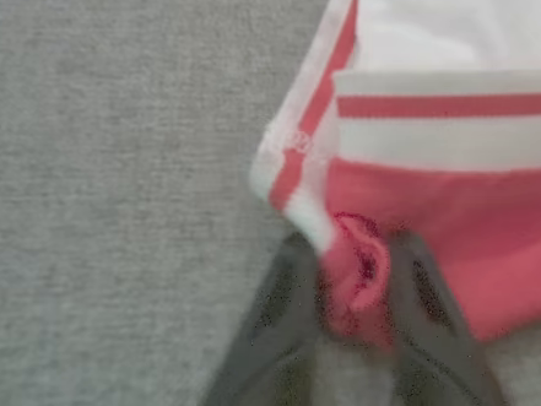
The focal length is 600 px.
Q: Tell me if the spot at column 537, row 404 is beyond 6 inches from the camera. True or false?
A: False.
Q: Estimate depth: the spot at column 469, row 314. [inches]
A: 3.6
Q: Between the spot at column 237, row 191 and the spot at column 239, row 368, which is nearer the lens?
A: spot at column 239, row 368
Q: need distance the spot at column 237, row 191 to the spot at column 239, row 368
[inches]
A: 1.7
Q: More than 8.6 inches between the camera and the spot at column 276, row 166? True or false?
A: False.
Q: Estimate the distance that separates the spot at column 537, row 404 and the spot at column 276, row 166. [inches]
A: 2.2
